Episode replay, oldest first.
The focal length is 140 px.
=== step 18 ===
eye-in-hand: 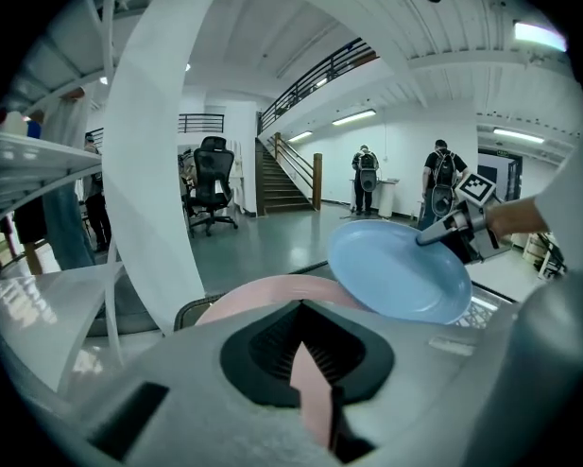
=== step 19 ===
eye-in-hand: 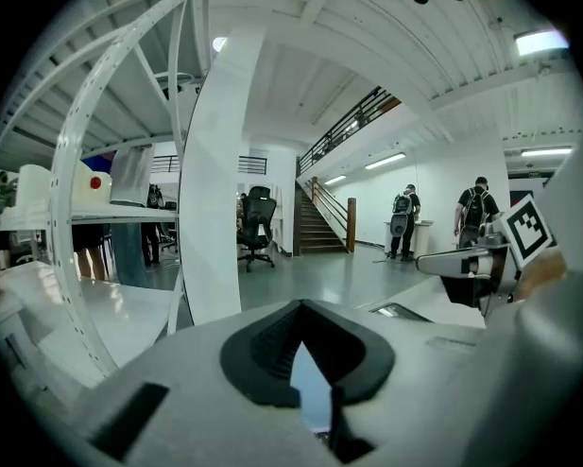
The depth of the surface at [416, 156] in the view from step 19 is 2.24 meters.
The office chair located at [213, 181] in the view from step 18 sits 1.51 meters from the camera.
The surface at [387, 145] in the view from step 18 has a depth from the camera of 2.40 meters.
